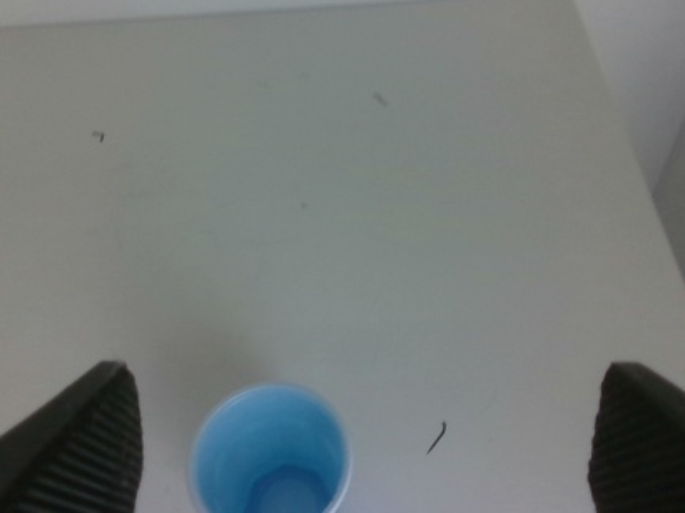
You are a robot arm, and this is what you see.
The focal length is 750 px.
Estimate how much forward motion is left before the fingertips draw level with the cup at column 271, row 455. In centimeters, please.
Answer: approx. 21.7 cm
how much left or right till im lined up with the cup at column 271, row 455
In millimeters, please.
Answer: 35 mm left
